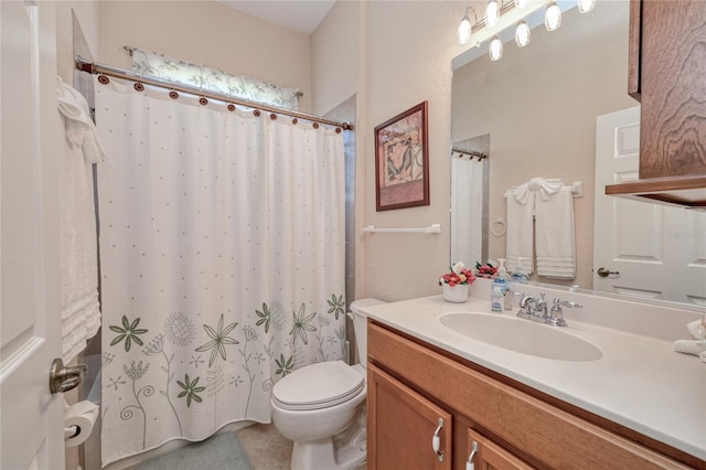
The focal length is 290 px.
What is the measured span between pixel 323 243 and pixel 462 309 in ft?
3.55

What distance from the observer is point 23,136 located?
19.7 inches

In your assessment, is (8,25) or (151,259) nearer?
(8,25)

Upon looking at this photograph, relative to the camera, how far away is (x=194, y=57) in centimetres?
214

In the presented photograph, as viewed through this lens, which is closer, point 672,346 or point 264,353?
point 672,346

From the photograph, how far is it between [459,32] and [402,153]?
2.00 ft

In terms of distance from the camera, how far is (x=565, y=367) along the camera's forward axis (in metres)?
0.66

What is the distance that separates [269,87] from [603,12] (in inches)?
84.1

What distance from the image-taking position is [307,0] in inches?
85.1

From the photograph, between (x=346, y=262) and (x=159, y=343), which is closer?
(x=159, y=343)

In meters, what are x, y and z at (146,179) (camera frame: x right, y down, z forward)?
(-1.05, -0.28, 1.48)

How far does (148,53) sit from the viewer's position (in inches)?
76.7

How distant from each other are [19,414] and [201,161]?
138 centimetres

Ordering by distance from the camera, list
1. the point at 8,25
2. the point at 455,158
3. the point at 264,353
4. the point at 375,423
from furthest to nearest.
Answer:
1. the point at 264,353
2. the point at 455,158
3. the point at 375,423
4. the point at 8,25

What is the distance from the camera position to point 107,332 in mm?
1398

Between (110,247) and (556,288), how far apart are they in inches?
76.1

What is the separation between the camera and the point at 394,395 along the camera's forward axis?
39.4 inches

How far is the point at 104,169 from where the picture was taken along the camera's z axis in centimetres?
139

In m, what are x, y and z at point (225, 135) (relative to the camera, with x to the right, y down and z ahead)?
(-0.73, -0.57, 1.67)

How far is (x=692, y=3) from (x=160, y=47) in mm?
2598

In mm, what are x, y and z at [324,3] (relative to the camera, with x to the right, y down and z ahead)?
(-211, -1730, 2193)

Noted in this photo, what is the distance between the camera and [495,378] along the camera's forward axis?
698 millimetres

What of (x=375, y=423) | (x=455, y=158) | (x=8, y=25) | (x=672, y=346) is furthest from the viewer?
(x=455, y=158)
